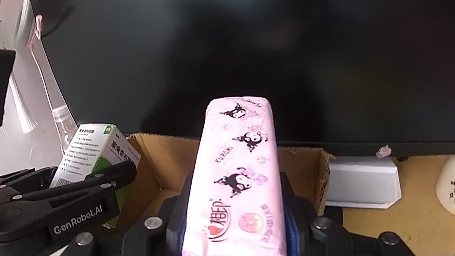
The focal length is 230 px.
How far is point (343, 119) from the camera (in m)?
0.20
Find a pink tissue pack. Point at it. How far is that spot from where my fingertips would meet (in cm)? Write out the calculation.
Where the fingertips would meet: at (238, 183), depth ≈ 12.9 cm
Pink tissue pack: at (234, 245), depth ≈ 7.0 cm
Forward = object depth - fingertip depth = 7.0 - 12.9 = -5.9 cm
Right of the fingertips ≈ -0.2 cm
Down from the fingertips ≈ 0.6 cm
Straight-line distance = sqrt(forward^2 + right^2 + down^2) = sqrt((-5.9)^2 + (-0.2)^2 + 0.6^2) = 5.9 cm
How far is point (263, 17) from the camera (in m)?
0.17
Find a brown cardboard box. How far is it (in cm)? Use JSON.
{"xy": [168, 158], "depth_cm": 28.3}
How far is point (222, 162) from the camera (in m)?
0.10
